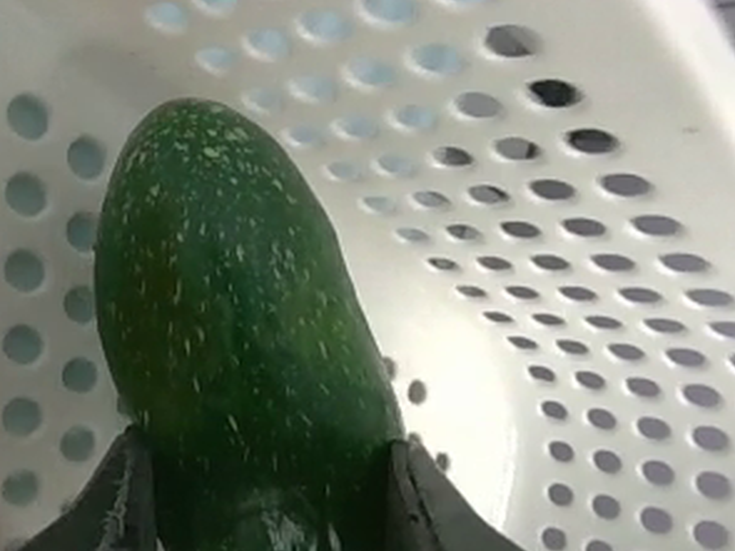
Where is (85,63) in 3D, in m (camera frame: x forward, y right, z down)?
(0.165, -0.049, -0.037)

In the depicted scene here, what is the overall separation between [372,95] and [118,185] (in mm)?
43

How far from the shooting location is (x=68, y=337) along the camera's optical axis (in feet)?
0.548

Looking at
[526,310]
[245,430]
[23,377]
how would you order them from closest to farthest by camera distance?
[245,430], [23,377], [526,310]

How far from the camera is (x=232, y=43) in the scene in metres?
0.156

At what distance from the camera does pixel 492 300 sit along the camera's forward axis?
0.209 m

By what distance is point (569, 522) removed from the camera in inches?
9.18

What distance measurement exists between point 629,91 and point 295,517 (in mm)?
73

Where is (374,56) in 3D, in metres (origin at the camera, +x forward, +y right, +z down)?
(0.148, 0.001, -0.033)

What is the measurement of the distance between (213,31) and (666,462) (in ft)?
0.446

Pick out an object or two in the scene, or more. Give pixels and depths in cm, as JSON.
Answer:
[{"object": "green vegetable", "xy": [230, 292], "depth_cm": 13.1}, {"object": "basket", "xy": [604, 118], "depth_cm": 14.1}]

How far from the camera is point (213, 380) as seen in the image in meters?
0.130

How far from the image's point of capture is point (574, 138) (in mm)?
152

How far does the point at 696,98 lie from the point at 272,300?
0.061 metres

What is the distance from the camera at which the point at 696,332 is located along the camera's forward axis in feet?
0.614

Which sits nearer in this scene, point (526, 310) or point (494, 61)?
point (494, 61)

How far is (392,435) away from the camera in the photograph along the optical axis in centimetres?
14.2

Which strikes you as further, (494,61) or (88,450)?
(88,450)
